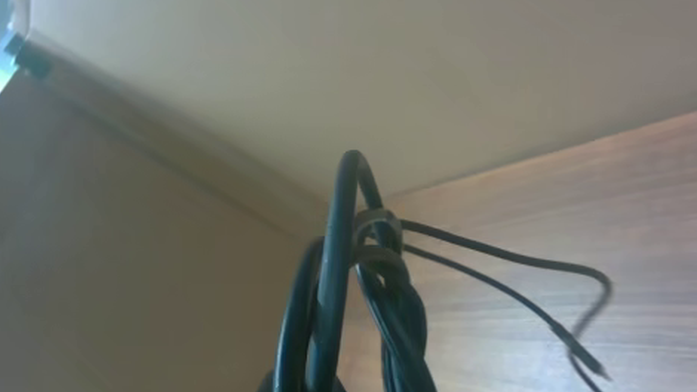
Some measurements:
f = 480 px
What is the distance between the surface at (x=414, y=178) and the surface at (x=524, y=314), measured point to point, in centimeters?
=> 37.3 centimeters
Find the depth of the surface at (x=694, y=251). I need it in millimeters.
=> 492 millimeters
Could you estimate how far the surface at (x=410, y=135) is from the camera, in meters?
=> 0.809 meters
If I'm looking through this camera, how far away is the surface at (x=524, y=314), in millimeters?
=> 609 millimeters
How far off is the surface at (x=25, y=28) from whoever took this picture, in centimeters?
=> 88.9 centimeters
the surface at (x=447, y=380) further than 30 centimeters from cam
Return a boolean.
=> True
